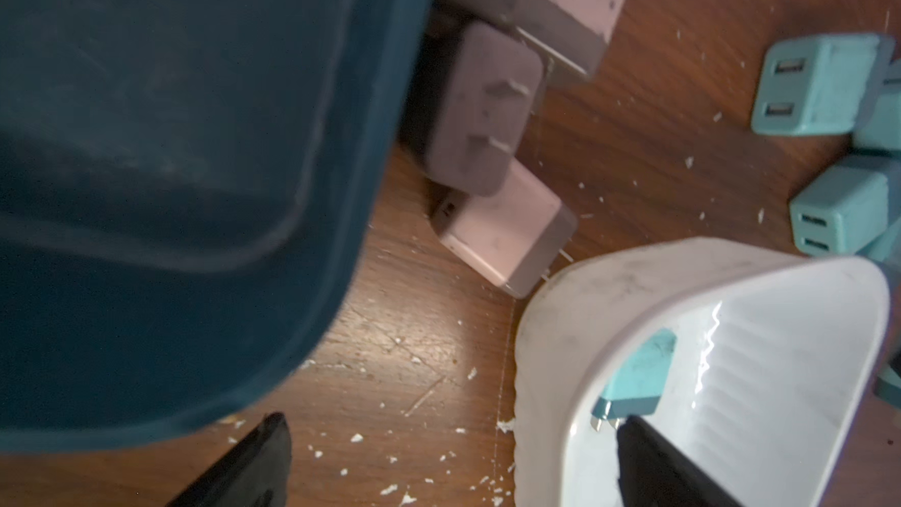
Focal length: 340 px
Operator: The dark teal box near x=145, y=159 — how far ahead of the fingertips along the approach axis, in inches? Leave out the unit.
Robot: 1.8
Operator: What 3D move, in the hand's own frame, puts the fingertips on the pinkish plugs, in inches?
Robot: 0.4 to the right; 2.7 up; 1.4 forward
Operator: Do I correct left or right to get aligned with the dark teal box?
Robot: left
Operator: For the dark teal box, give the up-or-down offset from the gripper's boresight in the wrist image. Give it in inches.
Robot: 2.1 up
